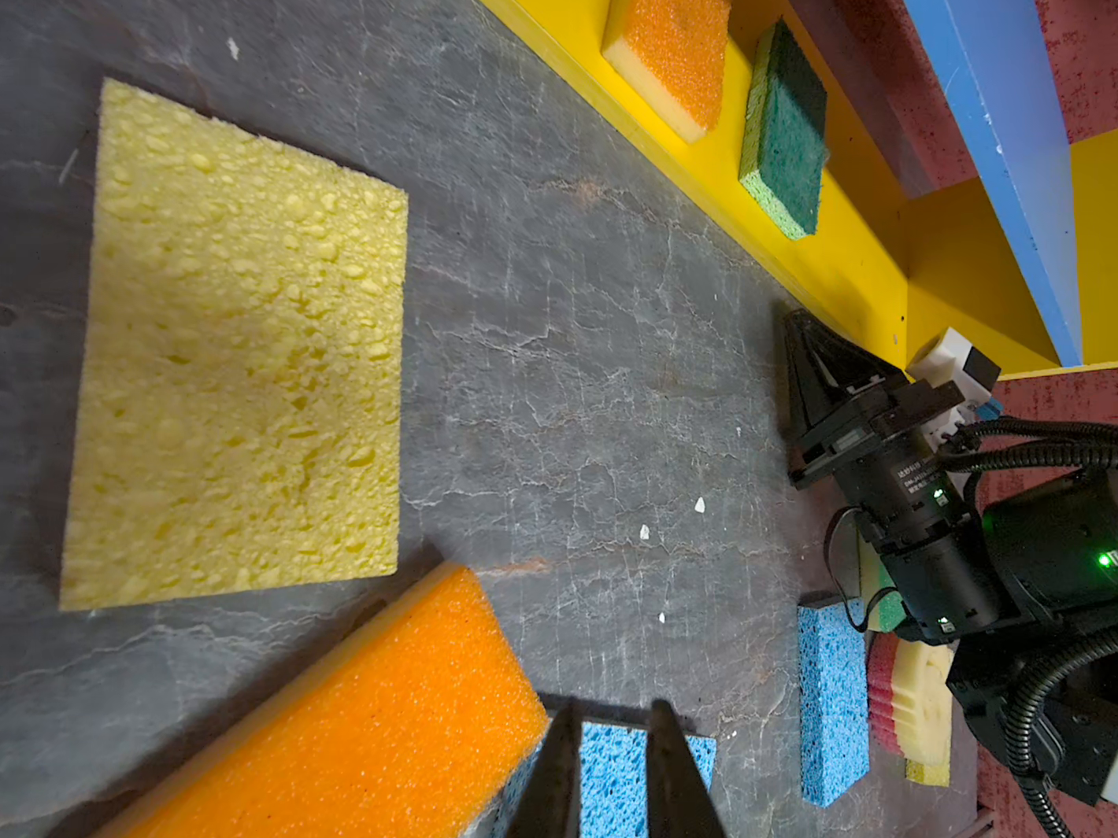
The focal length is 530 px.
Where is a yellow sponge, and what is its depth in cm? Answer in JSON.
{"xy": [235, 486], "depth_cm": 14.2}
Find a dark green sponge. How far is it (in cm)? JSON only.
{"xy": [786, 152], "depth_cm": 34.2}
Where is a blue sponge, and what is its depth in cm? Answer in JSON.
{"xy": [833, 651], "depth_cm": 37.5}
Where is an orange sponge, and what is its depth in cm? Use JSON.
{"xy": [670, 1], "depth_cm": 26.4}
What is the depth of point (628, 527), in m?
0.265
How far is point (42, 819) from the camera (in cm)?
12.5
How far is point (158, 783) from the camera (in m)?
0.140
